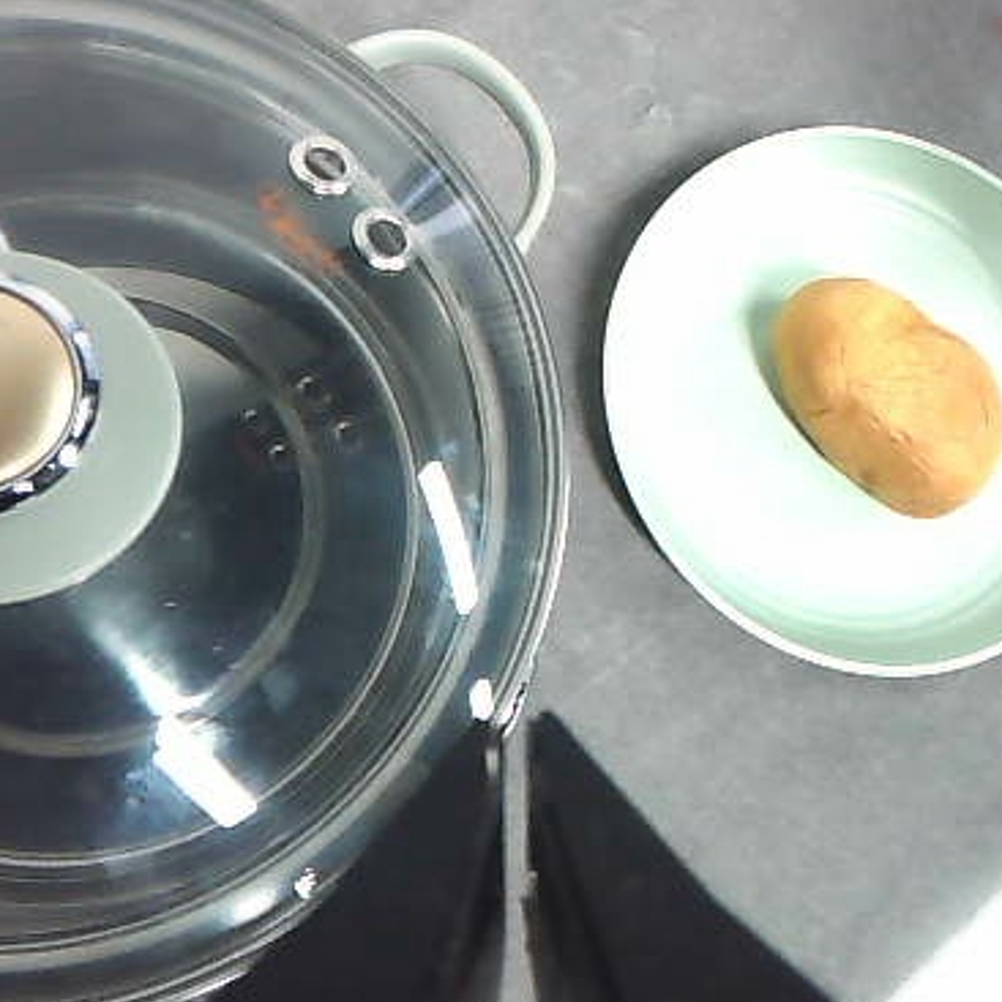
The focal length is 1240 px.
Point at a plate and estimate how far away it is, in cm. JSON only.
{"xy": [858, 588], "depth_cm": 45.9}
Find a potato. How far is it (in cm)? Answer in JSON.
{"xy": [888, 391], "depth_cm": 43.5}
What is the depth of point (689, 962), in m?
0.081
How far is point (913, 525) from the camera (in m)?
0.468
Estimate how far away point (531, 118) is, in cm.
33.9
